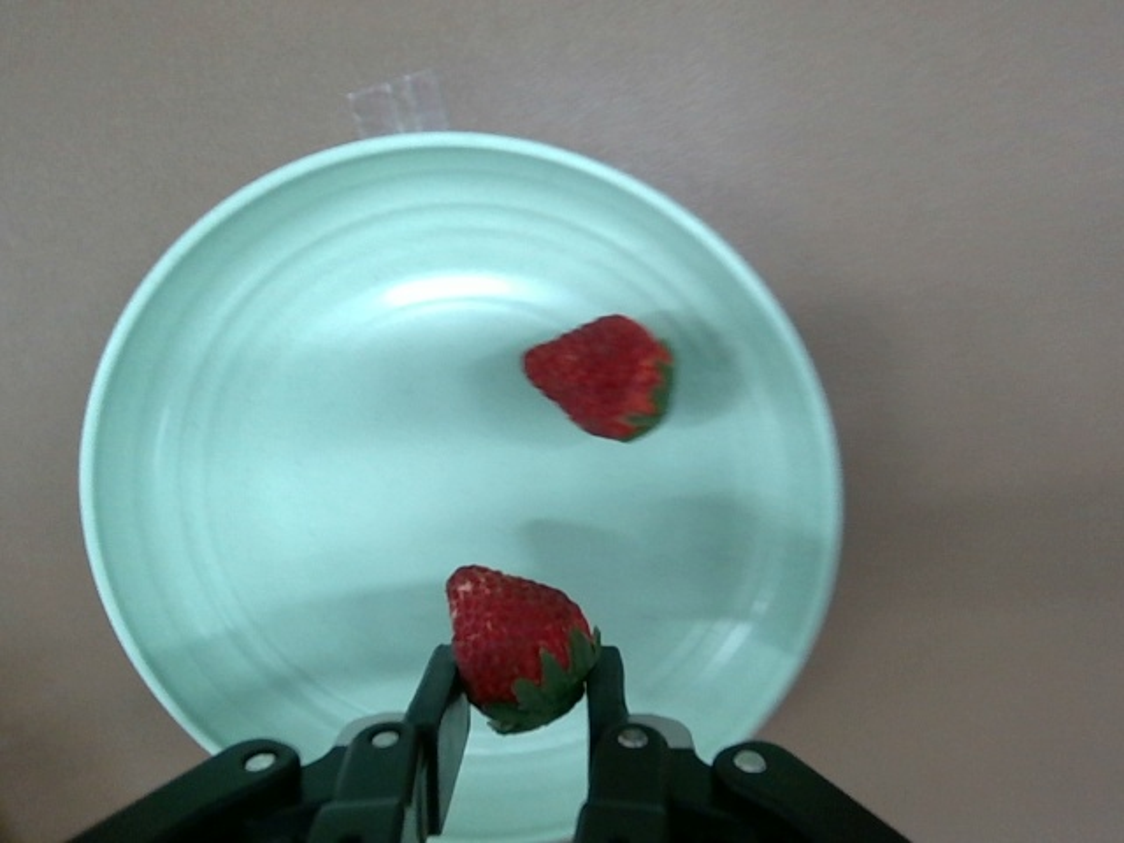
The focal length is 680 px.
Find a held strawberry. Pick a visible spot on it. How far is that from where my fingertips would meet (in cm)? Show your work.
Where the fingertips would meet: pixel (524, 686), depth: about 16.4 cm
Held strawberry: pixel (515, 645), depth: about 14.0 cm
Ahead = object depth - fingertip depth = 14.0 - 16.4 = -2.4 cm
Right of the fingertips: about 0.0 cm
Down from the fingertips: about -1.8 cm
Distance = sqrt(ahead^2 + right^2 + down^2) = sqrt((-2.4)^2 + 0.0^2 + (-1.8)^2) = 3.0 cm
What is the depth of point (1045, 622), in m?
0.212
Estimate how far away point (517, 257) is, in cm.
18.2
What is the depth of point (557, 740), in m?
0.207
